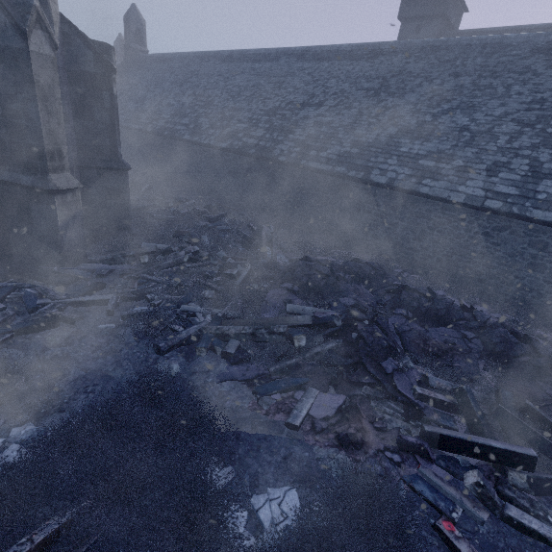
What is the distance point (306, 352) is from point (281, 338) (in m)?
0.55

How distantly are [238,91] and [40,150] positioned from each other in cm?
1616

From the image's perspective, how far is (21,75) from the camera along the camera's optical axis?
18.4 feet

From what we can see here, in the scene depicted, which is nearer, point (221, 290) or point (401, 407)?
point (401, 407)

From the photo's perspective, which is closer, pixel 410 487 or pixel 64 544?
pixel 64 544

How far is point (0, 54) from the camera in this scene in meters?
5.58

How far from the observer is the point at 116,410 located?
4.24 meters

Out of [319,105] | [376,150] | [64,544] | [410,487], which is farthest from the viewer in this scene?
[319,105]

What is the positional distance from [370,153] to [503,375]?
9.14 meters

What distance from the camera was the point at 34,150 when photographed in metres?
6.14

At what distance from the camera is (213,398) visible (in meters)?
4.91

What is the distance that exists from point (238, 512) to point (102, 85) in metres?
10.2

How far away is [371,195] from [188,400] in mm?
9811

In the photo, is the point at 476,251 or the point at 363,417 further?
the point at 476,251

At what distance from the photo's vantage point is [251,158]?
15.3 m

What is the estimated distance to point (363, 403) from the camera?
16.3ft

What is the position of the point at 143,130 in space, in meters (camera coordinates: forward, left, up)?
(21.05, 8.89, 9.87)

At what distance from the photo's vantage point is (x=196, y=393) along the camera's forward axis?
4836 mm

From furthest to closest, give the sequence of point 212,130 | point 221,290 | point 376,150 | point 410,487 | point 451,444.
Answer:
point 212,130 > point 376,150 > point 221,290 > point 451,444 > point 410,487

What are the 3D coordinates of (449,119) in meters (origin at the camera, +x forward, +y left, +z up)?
(11.29, -6.56, 5.89)

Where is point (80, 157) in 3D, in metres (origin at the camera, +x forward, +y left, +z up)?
(8.94, 5.55, 3.39)

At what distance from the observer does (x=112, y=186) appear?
374 inches

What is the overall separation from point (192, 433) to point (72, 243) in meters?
5.32
